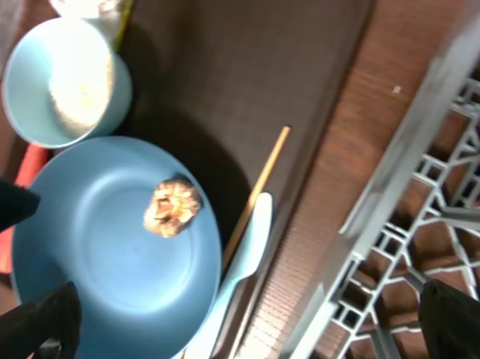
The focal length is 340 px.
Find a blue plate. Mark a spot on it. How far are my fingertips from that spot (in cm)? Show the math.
Where the fingertips would meet: at (252, 310), depth ≈ 9.5 cm
Blue plate: at (143, 276), depth ≈ 32.5 cm
Ahead = object depth − fingertip depth = 32.5 − 9.5 = 23.0 cm
Right of the fingertips ≈ -10.5 cm
Down from the fingertips ≈ 5.2 cm
Distance = √(ahead² + right² + down²) = √(23.0² + (-10.5)² + 5.2²) = 25.8 cm
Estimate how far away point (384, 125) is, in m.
0.288
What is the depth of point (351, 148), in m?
0.292
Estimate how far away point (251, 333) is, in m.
0.304
